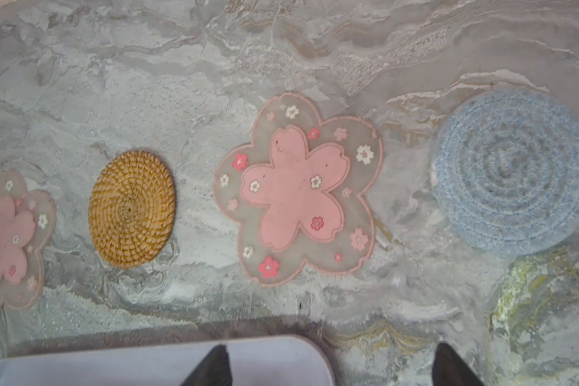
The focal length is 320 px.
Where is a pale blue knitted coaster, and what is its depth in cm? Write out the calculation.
Location: (516, 167)
Endpoints: (503, 254), (525, 91)
Apparent size = √((525 - 503)² + (254 - 91)²) = 164 px
True size ≈ 10.9 cm
Depth = focal length × true size / apparent size = 320 × 10.9 / 164 = 21.3 cm
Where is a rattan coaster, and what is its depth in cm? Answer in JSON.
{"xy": [133, 198], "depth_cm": 31.4}
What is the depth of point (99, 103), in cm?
35.1
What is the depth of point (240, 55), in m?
0.303
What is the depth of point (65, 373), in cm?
31.3
